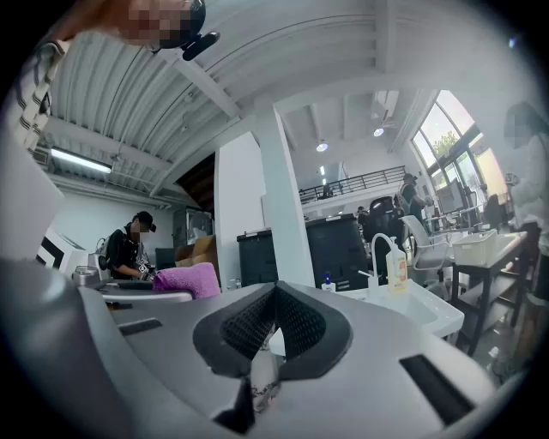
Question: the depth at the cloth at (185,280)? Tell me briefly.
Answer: 0.115 m.

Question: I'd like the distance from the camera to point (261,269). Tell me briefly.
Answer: About 1.271 m from the camera.

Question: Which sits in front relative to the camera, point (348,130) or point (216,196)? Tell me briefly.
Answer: point (216,196)

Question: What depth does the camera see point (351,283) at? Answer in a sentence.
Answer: I'd say 0.963 m.

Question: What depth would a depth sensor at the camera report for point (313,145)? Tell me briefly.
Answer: Somewhere near 5.569 m.

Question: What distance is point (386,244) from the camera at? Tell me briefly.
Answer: Maybe 1.122 m.

